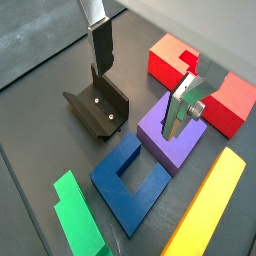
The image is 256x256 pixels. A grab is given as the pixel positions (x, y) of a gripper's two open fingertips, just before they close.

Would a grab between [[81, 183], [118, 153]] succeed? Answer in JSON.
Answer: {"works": false, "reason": "finger_hits_object"}

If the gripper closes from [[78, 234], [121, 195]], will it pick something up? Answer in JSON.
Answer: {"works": false, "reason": "finger_hits_object"}

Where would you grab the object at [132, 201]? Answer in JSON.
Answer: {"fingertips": [[103, 214], [128, 184]]}

